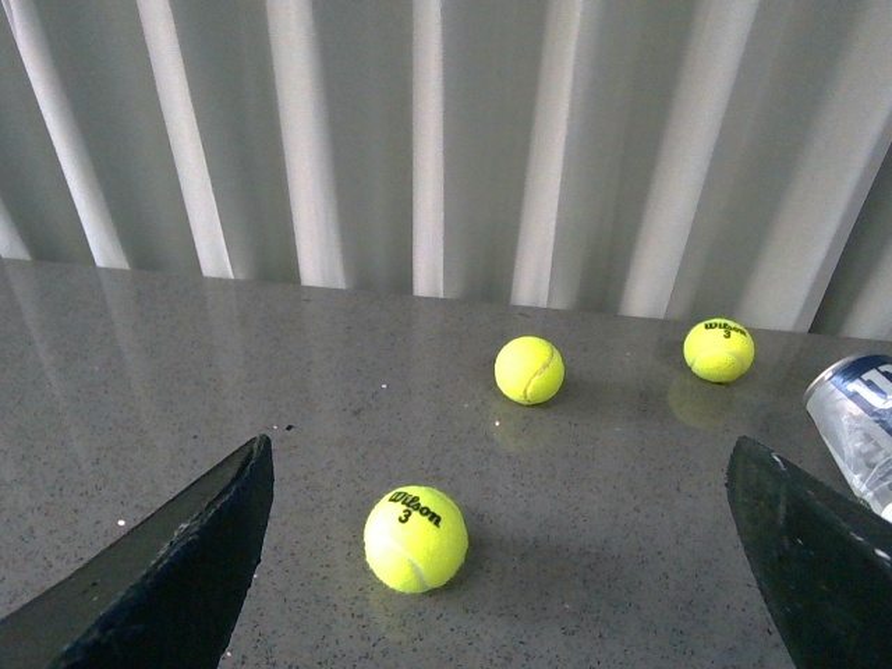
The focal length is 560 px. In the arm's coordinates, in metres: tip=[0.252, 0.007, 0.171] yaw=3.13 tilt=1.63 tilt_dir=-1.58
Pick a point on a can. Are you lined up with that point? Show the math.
Can: pixel (846, 400)
Going straight down, the gripper lands: below the image
Offset right in the image ≈ 0.297 m
Offset up in the image ≈ 0.270 m
Image right, in the arm's axes = (cos(yaw), sin(yaw)) = (cos(3.13), sin(3.13)) = (-1.000, 0.012)
Image up, in the arm's axes = (-sin(yaw), cos(yaw)) = (-0.012, -1.000)
Move = offset right × image right + offset up × image up = 0.297 × (-1.000, 0.012) + 0.270 × (-0.012, -1.000) = (-0.300, -0.266) m
Target = tip + move = (0.252, 0.007) + (-0.300, -0.266) = (-0.048, -0.259) m
Distance to move = √((-0.300)² + (-0.266)²) = 0.401 m
Lined up (within 0.02 m)? 0.401 ≥ 0.02, so no
